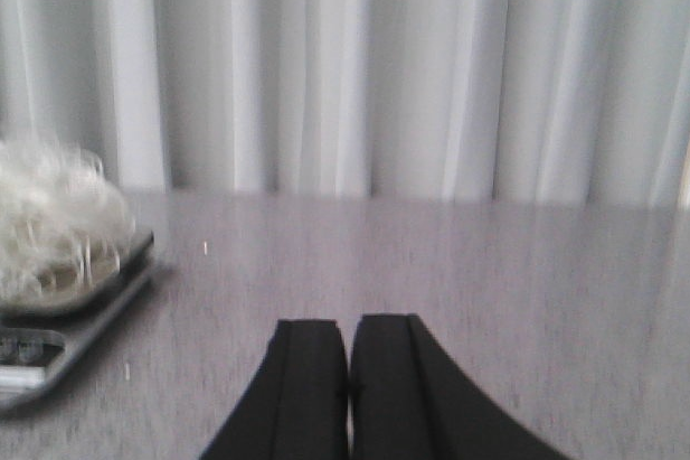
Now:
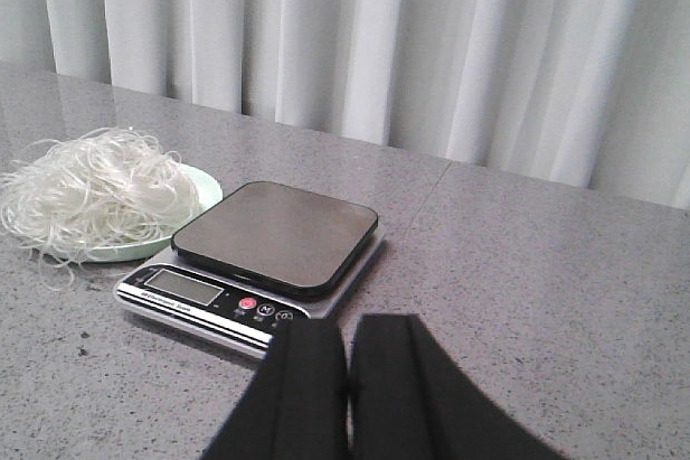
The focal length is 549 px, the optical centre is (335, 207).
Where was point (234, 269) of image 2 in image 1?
out of view
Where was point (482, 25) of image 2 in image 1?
[242, 58]
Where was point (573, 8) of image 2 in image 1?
[320, 37]
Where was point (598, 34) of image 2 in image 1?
[345, 55]
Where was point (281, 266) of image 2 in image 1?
[29, 295]
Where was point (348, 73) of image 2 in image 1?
[116, 124]
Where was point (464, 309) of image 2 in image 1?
[260, 305]
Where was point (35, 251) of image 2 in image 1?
out of view
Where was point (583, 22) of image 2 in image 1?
[331, 48]
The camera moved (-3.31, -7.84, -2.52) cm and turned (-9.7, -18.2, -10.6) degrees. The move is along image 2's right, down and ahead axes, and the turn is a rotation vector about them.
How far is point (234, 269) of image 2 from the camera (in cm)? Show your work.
In image 1: out of view, so can't triangulate
Depth ~ 41.4 cm
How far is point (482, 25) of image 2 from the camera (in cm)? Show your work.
In image 1: (242, 58)
Lens distortion: small
Without the rotation = (242, 58) rotated by (9.7, 18.2, 10.6) degrees = (457, -48)
Disparity in y = -48 - 25 = -73 px
Pixels from centre = -48 - 207 = -255 px
Depth = (focal length * move down - pixels from centre * move ahead) / disparity = (549 * (-7.84) - (-255) * (-2.52)) / (-73) = (-4304.16 - 642.6) / (-73) = -4946.76 / (-73) = 67.8 cm
